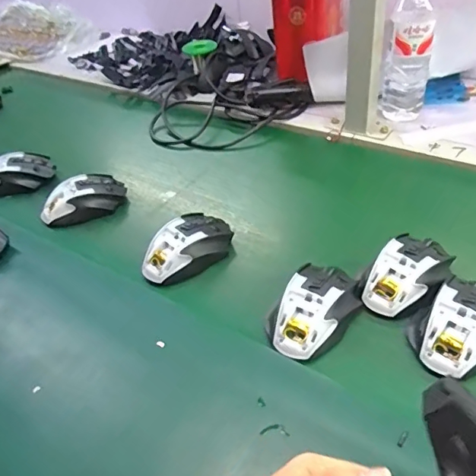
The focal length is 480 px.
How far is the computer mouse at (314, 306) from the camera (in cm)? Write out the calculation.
Edge pixels: (342, 269), (283, 355)
Actual size ≈ 10.3 cm
Size in pixels = √((342 - 283)² + (355 - 269)²) = 104 px
Depth = focal length · actual size / size in pixels = 480 · 10.3 / 104 = 47.5 cm
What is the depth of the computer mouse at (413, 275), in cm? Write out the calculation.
Edge pixels: (432, 240), (375, 313)
Actual size ≈ 9.6 cm
Size in pixels = √((432 - 375)² + (313 - 240)²) = 93 px
Depth = focal length · actual size / size in pixels = 480 · 9.6 / 93 = 49.5 cm
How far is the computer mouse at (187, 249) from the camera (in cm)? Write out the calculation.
Edge pixels: (142, 274), (227, 223)
Actual size ≈ 11.8 cm
Size in pixels = √((227 - 142)² + (274 - 223)²) = 99 px
Depth = focal length · actual size / size in pixels = 480 · 11.8 / 99 = 57.2 cm
